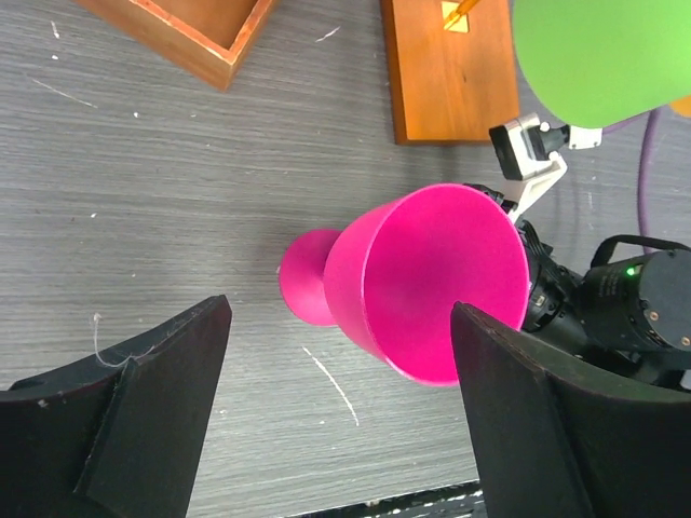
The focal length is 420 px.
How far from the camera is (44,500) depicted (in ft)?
0.21

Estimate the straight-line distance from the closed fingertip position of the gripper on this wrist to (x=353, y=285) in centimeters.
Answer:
2.7

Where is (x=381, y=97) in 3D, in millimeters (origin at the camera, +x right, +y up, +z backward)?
(30, 135, -350)

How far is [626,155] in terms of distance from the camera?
46.0 cm

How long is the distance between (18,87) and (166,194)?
10.5 centimetres

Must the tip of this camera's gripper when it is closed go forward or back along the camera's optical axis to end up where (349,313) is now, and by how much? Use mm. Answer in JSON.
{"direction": "forward", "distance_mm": 36}

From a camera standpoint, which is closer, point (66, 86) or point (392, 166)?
point (66, 86)

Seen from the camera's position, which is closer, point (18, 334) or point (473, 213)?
point (473, 213)

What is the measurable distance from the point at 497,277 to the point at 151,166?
23.1 centimetres

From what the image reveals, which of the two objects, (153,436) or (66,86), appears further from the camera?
(66,86)

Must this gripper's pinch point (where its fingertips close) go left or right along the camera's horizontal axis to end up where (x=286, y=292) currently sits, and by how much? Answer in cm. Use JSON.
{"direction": "left", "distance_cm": 4.2}

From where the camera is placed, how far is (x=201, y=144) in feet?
0.97

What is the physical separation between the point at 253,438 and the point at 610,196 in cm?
42.8

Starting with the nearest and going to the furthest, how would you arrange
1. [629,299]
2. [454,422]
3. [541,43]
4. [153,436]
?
[153,436], [541,43], [629,299], [454,422]

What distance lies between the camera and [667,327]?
0.725ft

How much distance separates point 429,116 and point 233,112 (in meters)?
0.15

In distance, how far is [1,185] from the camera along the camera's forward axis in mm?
253

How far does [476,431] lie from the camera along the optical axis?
122 millimetres

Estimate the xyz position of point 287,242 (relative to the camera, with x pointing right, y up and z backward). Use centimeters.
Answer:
(-4.4, 1.4, -31.8)

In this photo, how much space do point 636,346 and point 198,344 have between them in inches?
9.64

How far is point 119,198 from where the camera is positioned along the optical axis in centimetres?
27.7

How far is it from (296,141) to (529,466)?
0.28 metres

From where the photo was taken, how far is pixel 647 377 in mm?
265

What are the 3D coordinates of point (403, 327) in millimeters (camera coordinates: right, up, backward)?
(32, -37, -234)

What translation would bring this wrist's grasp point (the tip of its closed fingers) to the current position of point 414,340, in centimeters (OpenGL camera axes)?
(3.8, -2.5, -7.2)

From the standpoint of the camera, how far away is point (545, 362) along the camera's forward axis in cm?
9.0

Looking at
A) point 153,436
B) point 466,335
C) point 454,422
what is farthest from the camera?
point 454,422
